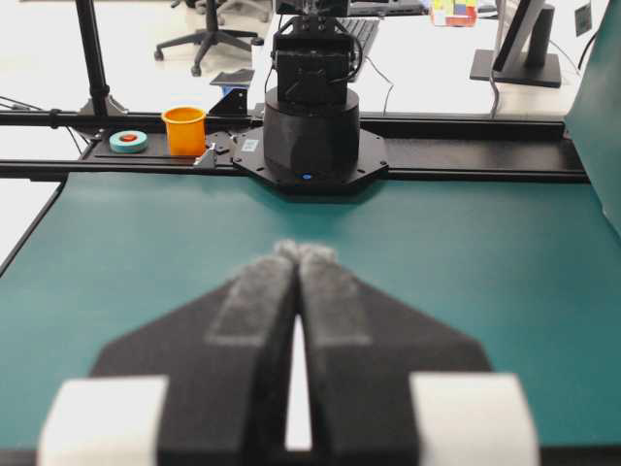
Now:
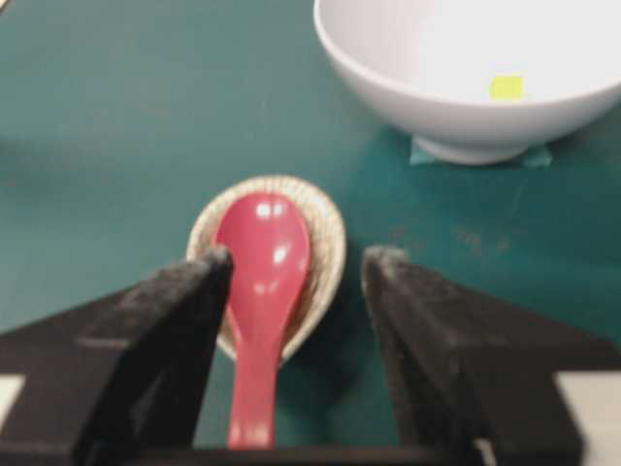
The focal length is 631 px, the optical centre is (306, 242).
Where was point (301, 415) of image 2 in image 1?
out of view
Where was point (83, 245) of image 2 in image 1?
out of view
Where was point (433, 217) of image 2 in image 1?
out of view
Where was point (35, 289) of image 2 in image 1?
out of view
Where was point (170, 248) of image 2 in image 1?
out of view
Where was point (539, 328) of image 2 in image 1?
on the gripper
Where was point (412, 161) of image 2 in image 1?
out of view
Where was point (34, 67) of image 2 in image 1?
out of view
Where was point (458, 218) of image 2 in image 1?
out of view
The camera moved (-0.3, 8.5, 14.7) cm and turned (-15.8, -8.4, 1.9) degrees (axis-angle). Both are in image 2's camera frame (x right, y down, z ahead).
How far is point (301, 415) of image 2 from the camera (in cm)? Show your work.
In image 1: out of view, so can't triangulate
Estimated depth ≈ 21.9 cm
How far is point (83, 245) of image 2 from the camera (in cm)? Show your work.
In image 1: out of view, so can't triangulate
Estimated depth ≈ 28.3 cm
